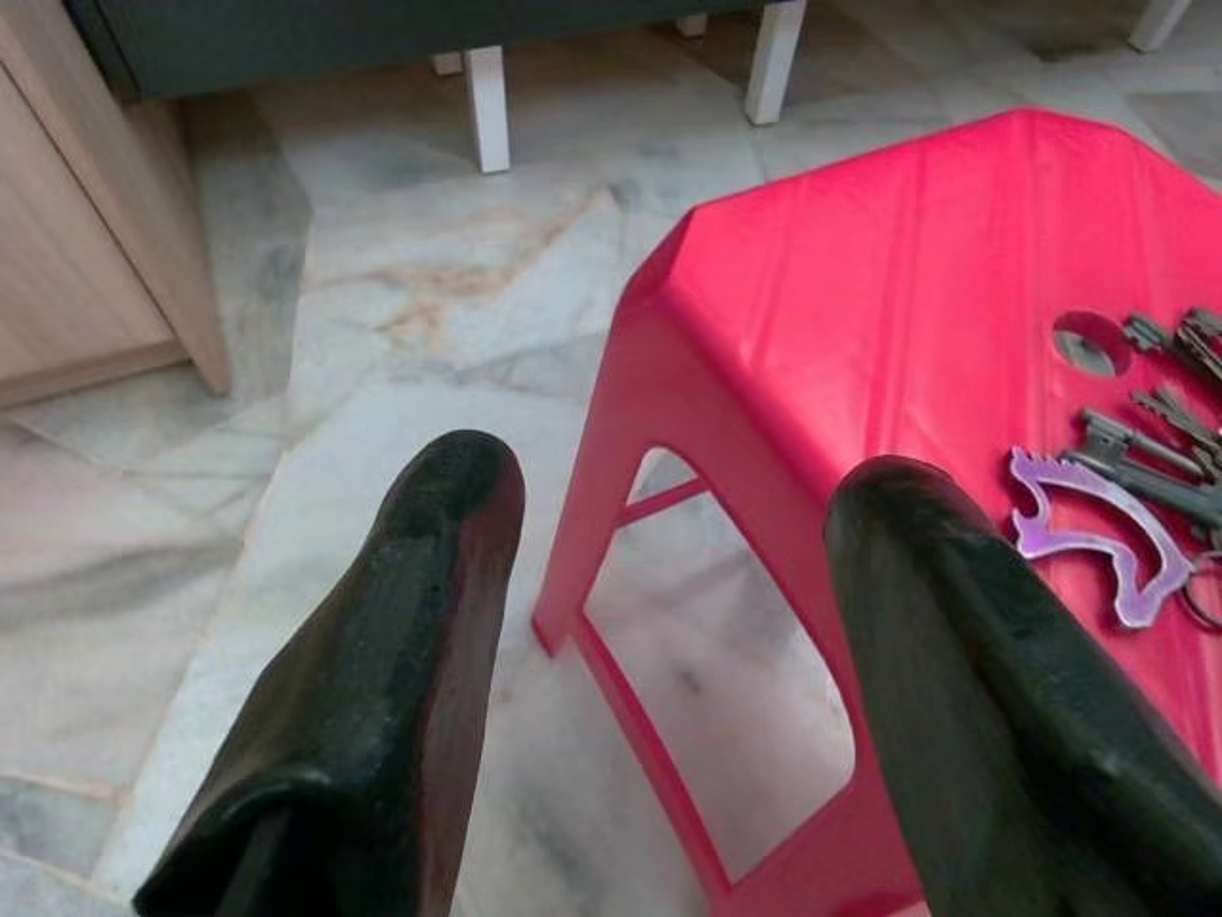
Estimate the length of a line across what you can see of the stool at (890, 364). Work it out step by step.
Physical size ≈ 45.7 cm
Edge pixels: (665, 806), (1020, 111)
Apparent size = √((1020 - 665)² + (806 - 111)²) = 780 px
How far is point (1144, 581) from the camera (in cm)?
22.8
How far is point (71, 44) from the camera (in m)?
0.607
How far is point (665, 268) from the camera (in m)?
0.305
